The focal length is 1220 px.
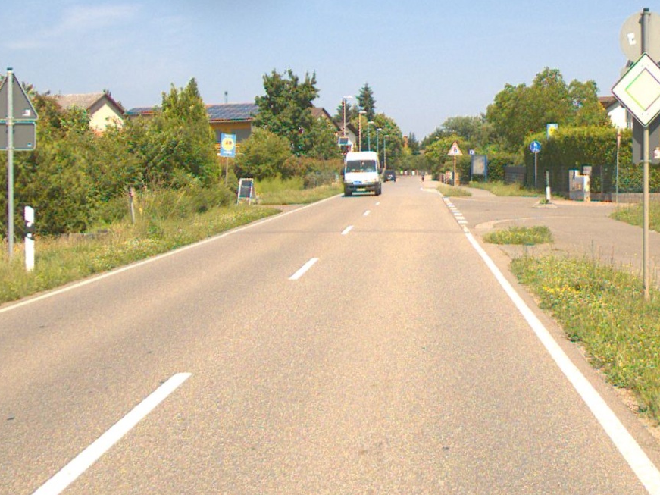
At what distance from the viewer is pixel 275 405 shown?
26.9ft

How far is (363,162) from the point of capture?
232 feet

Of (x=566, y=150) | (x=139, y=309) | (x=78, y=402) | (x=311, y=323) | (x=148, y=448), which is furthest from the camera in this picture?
(x=566, y=150)

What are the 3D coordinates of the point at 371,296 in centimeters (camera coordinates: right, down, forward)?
(52, 57, 1507)

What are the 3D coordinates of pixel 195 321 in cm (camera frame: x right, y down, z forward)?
(-137, 72, 1282)

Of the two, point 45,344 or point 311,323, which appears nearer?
point 45,344

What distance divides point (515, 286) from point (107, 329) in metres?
6.07

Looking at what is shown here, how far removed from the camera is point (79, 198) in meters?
30.6

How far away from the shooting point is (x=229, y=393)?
8546 mm

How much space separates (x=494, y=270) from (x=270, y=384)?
33.6 feet

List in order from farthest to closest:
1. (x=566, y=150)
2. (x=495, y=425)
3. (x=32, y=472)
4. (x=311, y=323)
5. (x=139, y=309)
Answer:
(x=566, y=150) > (x=139, y=309) > (x=311, y=323) > (x=495, y=425) > (x=32, y=472)

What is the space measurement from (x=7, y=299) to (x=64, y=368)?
19.6ft

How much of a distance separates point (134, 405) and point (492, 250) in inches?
640

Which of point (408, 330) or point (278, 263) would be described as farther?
point (278, 263)

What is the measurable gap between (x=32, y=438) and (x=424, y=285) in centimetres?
974

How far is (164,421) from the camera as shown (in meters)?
7.69

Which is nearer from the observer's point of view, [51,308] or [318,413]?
[318,413]

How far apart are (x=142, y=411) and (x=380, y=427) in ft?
5.27

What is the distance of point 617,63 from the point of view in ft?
45.1

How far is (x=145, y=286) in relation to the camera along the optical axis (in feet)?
56.3

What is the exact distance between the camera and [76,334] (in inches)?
480

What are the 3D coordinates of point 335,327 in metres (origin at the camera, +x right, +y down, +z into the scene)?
(0.06, 0.75, 12.14)

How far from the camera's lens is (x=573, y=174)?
195 feet
